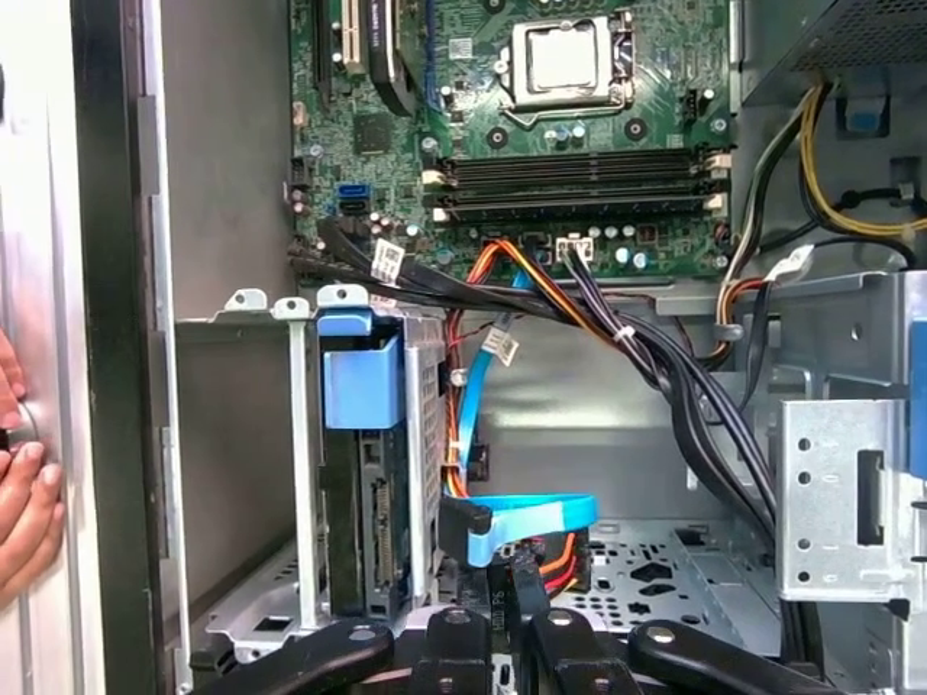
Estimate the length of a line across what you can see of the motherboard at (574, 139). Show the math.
Actual span ≈ 24.3 cm
Edge pixels: (294, 139), (732, 139)
Span in the image = 732 - 294 = 438 px
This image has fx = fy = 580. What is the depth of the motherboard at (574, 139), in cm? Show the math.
Depth = focal length * actual span / span in the image = 580 * 24.3 / 438 = 32.2 cm
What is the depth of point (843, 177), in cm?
30.6
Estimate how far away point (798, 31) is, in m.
0.243
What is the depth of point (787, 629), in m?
0.193
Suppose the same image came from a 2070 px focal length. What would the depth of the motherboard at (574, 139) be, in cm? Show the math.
Depth = focal length * actual span / span in the image = 2070 * 24.3 / 438 = 114.8 cm
